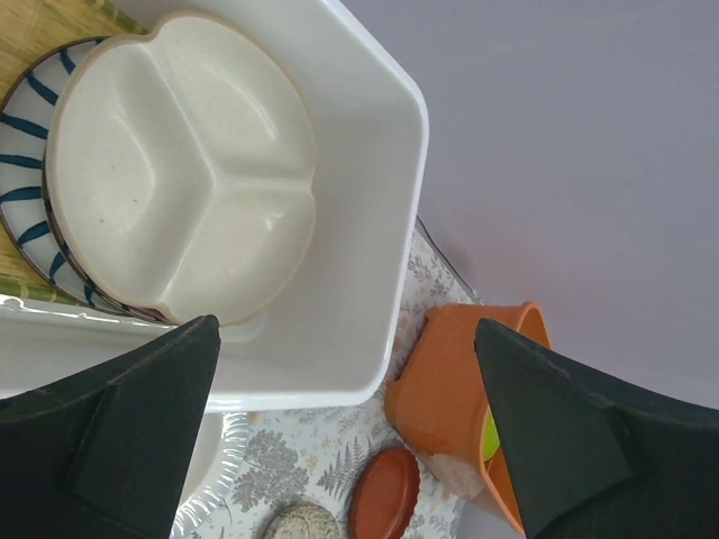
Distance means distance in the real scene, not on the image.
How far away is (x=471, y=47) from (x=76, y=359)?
0.416 meters

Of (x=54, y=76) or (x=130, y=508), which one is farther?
(x=54, y=76)

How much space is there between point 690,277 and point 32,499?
2.382ft

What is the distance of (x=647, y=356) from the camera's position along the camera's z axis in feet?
2.735

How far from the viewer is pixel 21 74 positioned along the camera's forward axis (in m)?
0.258

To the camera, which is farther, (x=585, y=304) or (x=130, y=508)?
(x=585, y=304)

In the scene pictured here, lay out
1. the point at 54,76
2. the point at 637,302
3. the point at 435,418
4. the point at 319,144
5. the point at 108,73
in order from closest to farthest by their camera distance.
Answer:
the point at 108,73
the point at 54,76
the point at 319,144
the point at 435,418
the point at 637,302

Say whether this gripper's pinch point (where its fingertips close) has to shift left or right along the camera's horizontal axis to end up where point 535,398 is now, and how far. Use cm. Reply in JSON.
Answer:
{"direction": "right", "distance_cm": 4.4}

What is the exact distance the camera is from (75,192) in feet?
0.830

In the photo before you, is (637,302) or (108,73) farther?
(637,302)

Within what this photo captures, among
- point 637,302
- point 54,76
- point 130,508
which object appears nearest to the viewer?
point 130,508

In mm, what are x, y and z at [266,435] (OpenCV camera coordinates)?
(-95, 184, 500)

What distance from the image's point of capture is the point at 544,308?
0.834m

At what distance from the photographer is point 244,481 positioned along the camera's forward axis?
1.578 feet

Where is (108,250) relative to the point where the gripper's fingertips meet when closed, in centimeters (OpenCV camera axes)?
(-15.1, -3.2, 12.5)

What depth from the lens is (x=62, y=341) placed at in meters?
0.301

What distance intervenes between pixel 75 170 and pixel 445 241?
601mm

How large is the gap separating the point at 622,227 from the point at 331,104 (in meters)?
0.400

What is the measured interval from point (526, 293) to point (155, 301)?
69.3 cm

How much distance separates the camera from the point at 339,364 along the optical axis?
0.378 metres

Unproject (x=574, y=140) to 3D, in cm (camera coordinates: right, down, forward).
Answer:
(23.7, -14.1, 46.3)

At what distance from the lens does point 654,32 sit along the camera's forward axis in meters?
0.338

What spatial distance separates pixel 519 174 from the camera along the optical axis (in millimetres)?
543

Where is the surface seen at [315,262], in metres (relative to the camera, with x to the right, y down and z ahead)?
(-0.035, -0.011, 0.437)

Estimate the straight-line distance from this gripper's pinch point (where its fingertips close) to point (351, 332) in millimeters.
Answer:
245

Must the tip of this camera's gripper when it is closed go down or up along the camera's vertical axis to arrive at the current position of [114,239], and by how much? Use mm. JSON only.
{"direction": "up", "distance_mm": 39}

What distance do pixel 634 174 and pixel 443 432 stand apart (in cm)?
39.1
